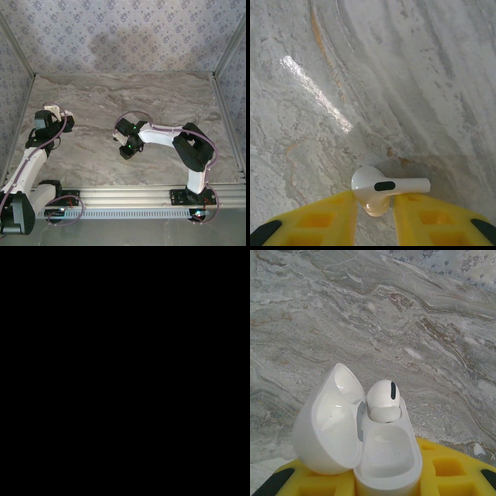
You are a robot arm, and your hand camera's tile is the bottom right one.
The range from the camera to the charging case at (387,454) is 0.06 m.
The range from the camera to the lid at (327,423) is 0.06 m.
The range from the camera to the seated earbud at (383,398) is 0.08 m.
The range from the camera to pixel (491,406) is 0.34 m.
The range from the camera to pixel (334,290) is 0.34 m.
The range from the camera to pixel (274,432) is 0.22 m.
